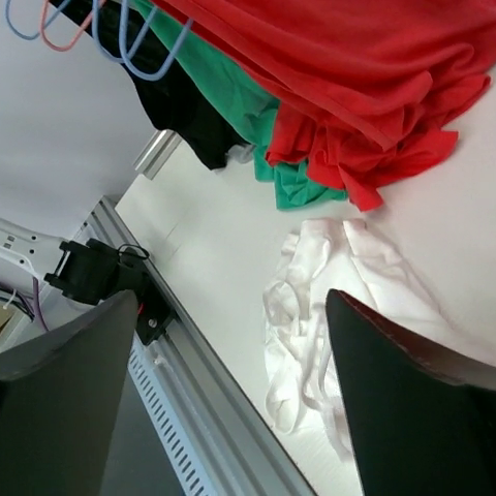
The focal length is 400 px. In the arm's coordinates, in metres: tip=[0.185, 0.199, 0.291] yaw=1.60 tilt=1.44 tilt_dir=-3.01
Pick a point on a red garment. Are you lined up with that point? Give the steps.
Red garment: pixel (369, 76)
Where the gripper would land if lowered straight down: (431, 404)
Error right in the picture ≈ 0.041 m, ignoring height (the point only appears left of the landing spot because of the viewpoint)
Error up in the picture ≈ 0.256 m
Picture right, in the arm's axes = (cos(yaw), sin(yaw)) = (cos(1.60), sin(1.60)) = (-0.029, 1.000)
Picture up, in the arm's axes = (-sin(yaw), cos(yaw)) = (-1.000, -0.029)
Move = error right × picture right + error up × picture up = 0.041 × (-0.029, 1.000) + 0.256 × (-1.000, -0.029) = (-0.257, 0.034) m
New position = tip + move = (0.185, 0.199) + (-0.257, 0.034) = (-0.072, 0.233) m
Length of the move = √((-0.257)² + 0.034²) = 0.259 m
Lined up (within 0.02 m)? 0.259 ≥ 0.02, so no
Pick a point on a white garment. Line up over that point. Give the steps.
White garment: pixel (332, 253)
Where the gripper would land if lowered straight down: (431, 404)
Error right in the picture ≈ -0.058 m
Error up in the picture ≈ 0.157 m
Picture right, in the arm's axes = (cos(yaw), sin(yaw)) = (cos(1.60), sin(1.60)) = (-0.029, 1.000)
Picture up, in the arm's axes = (-sin(yaw), cos(yaw)) = (-1.000, -0.029)
Move = error right × picture right + error up × picture up = -0.058 × (-0.029, 1.000) + 0.157 × (-1.000, -0.029) = (-0.155, -0.063) m
New position = tip + move = (0.185, 0.199) + (-0.155, -0.063) = (0.030, 0.136) m
Length of the move = √((-0.155)² + (-0.063)²) = 0.167 m
Lined up before the move (within 0.02 m)? 0.167 ≥ 0.02, so no
